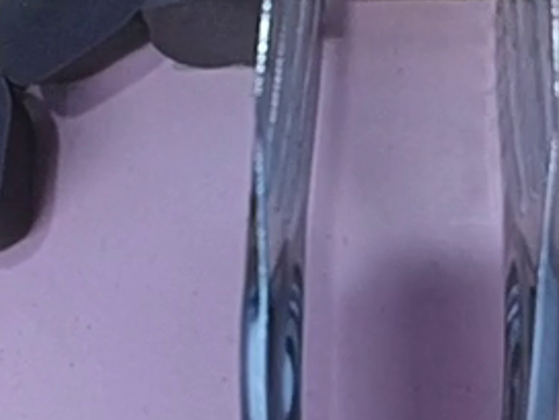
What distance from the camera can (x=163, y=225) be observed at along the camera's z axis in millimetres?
117

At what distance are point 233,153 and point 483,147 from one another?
0.04m

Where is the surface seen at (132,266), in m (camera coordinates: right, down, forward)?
(-0.025, 0.009, 0.117)

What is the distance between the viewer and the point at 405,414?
0.10m

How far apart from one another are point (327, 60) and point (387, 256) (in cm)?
3.4

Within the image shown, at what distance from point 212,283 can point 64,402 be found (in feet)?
0.12

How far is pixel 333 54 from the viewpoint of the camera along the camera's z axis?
11.5cm

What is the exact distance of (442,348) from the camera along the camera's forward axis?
100mm

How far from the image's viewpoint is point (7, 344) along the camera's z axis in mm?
122

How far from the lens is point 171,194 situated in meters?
0.12

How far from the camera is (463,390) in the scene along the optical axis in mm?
98

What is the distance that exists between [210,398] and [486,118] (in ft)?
0.20

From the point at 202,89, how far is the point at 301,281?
1.53 inches

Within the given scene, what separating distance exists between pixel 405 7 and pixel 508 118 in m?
0.03

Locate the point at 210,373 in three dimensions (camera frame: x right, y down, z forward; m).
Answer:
(-0.011, 0.026, 0.110)

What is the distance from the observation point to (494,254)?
3.98 inches

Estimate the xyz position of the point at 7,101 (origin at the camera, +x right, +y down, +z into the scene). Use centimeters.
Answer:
(-4.6, -1.9, 11.1)

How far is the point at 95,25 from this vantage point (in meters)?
0.11
